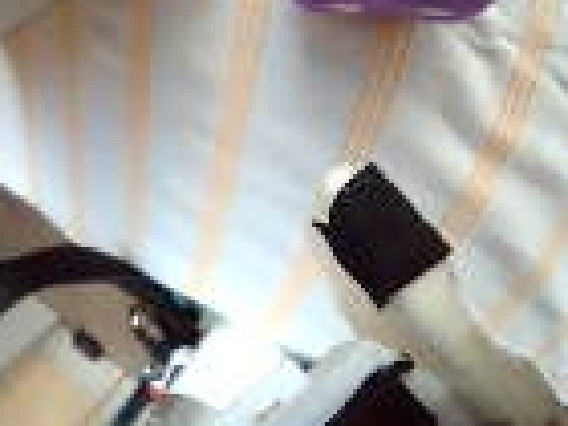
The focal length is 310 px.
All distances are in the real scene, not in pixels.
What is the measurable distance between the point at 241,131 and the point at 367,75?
70 millimetres

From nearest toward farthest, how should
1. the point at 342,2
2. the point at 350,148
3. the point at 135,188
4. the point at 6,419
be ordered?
the point at 342,2
the point at 350,148
the point at 135,188
the point at 6,419

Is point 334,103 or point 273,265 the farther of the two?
point 273,265

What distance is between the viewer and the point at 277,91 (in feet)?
0.476

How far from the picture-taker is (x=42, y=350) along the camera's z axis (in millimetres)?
2287

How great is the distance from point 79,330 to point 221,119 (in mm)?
3166

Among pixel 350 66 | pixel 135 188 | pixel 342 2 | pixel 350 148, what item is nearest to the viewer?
pixel 342 2

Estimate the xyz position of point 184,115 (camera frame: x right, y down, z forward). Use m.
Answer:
(-0.055, -0.056, 0.163)

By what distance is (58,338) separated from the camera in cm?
245.3

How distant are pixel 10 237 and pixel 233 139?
3.040 m

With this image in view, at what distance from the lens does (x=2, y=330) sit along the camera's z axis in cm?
216.5

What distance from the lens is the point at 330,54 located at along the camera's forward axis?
131 millimetres

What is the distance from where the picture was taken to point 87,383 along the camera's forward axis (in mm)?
2324

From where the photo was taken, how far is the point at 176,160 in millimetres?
181

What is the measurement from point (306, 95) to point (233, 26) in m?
0.049

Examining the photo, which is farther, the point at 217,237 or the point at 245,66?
the point at 217,237

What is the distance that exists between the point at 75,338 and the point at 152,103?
3141mm

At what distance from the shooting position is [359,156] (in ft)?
0.503

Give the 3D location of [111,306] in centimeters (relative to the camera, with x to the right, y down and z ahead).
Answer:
(-118.0, 71.4, 193.8)

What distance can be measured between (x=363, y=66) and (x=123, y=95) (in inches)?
5.49

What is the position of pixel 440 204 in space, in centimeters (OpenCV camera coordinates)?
(8.0, -0.2, 15.6)

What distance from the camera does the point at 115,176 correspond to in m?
0.203

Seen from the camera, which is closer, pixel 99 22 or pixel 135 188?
pixel 99 22
